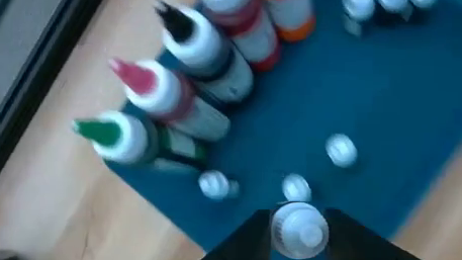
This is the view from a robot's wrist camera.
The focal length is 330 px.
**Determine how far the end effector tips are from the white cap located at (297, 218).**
1.2 centimetres

